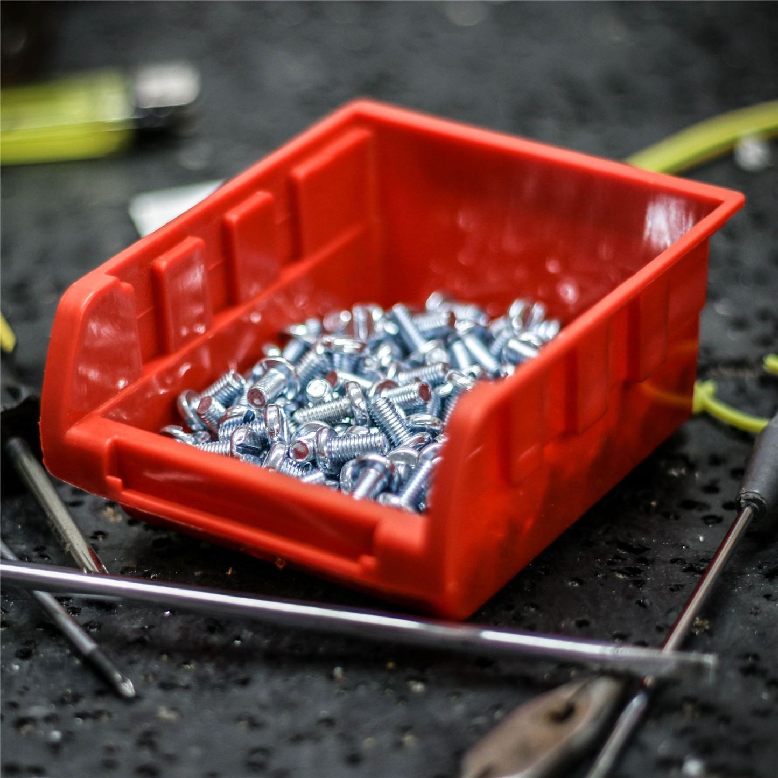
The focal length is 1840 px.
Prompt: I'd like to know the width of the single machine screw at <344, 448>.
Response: 0.8 cm

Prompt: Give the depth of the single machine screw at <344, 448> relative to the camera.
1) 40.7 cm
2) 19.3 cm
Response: 1

